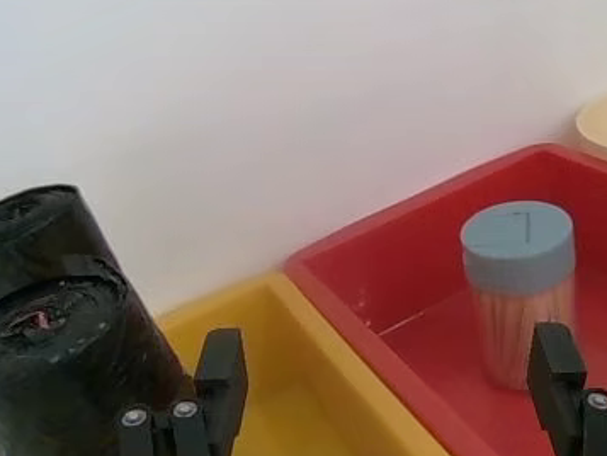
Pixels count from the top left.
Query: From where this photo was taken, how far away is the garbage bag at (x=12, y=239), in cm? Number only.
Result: 22.2
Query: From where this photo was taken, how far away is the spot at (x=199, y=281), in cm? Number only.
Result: 35.6
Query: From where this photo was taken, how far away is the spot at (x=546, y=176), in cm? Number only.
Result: 40.5
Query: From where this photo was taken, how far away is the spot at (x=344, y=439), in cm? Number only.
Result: 32.7
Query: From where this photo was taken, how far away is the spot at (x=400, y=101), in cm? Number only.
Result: 36.9
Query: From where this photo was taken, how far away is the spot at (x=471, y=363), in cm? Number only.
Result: 35.3
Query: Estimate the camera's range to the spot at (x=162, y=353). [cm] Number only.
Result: 17.4
